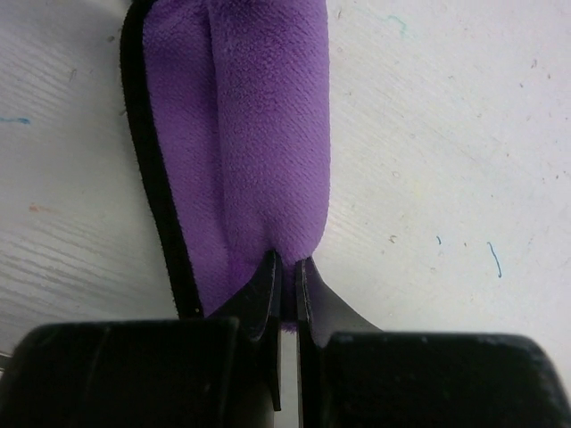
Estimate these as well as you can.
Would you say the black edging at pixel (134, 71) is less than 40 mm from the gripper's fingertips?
No.
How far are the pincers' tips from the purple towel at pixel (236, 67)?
3.2 in.
